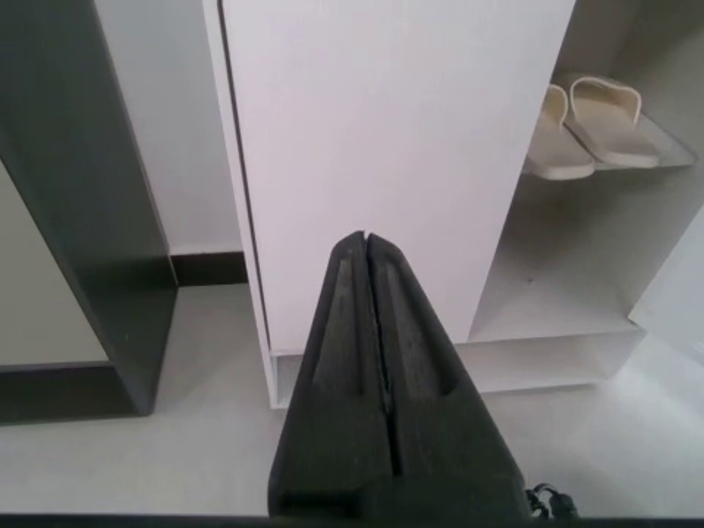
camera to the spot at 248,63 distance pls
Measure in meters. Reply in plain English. The z-distance from the camera to the spot at 248,63 is 0.324m.
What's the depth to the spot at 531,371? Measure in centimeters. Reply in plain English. The camera sees the spot at 531,371 at a depth of 64.4cm.
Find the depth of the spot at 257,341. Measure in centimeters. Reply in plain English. The spot at 257,341 is at a depth of 70.4cm.
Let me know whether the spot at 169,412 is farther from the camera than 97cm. no
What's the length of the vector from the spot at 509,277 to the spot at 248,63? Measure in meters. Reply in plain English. The actual distance between the spot at 509,277 and the spot at 248,63 is close to 0.438m.
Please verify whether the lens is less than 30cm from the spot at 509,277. no
